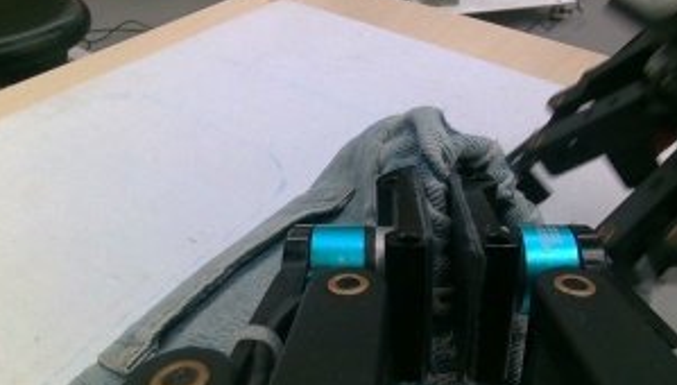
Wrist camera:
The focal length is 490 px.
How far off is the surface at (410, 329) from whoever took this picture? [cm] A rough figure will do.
9
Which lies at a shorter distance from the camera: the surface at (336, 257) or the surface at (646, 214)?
surface at (336, 257)
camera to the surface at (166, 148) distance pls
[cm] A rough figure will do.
32
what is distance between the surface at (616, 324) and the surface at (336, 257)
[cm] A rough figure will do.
5
